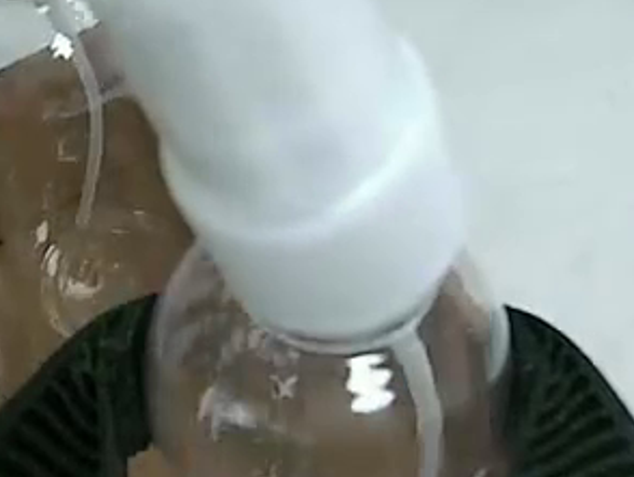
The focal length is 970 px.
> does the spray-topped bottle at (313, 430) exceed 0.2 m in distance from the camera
No
